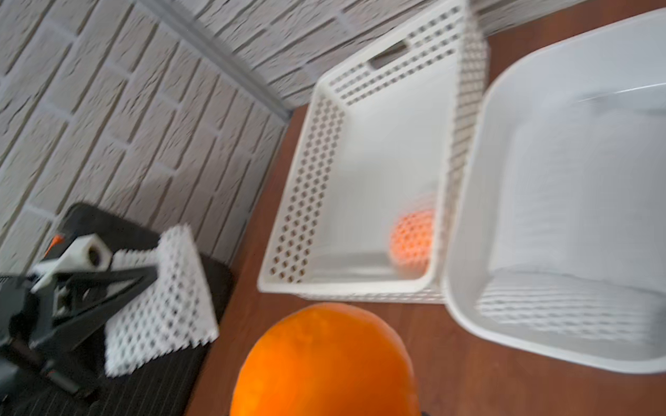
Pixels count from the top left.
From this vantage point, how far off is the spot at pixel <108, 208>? The spot at pixel <108, 208> lies at roughly 62.5cm from the camera.
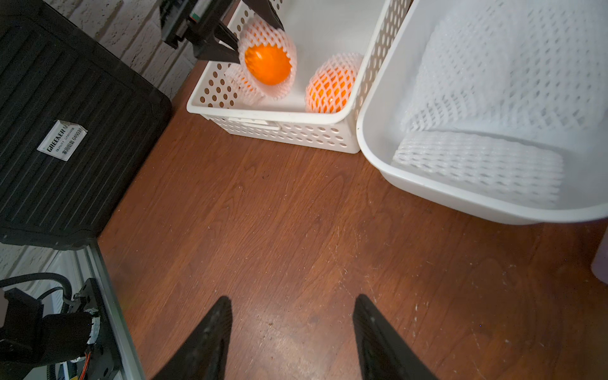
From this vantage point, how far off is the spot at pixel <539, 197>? The spot at pixel <539, 197> lies at roughly 13.3cm from the camera.
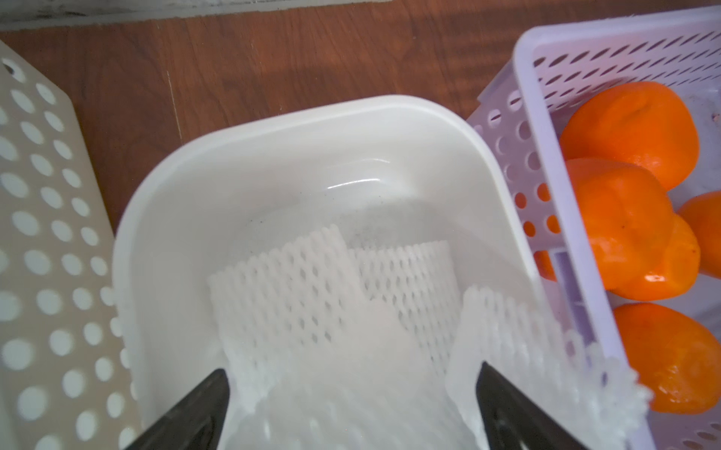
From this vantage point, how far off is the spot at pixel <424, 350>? The spot at pixel <424, 350> lies at roughly 13.9cm from the camera.
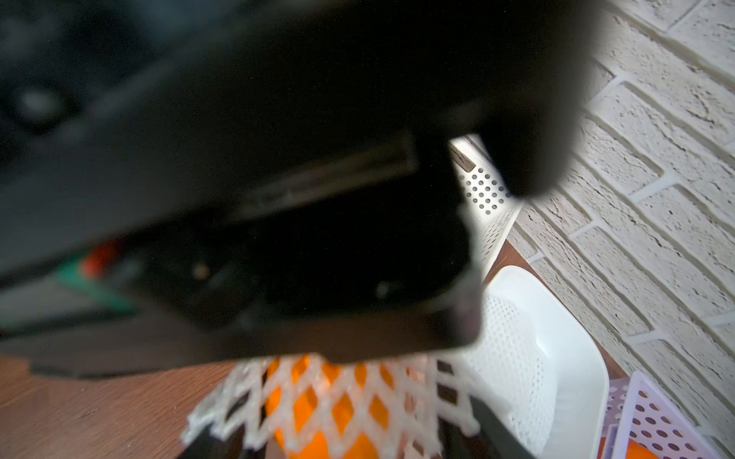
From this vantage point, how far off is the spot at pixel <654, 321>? The spot at pixel <654, 321> lies at roughly 38.9cm from the camera.
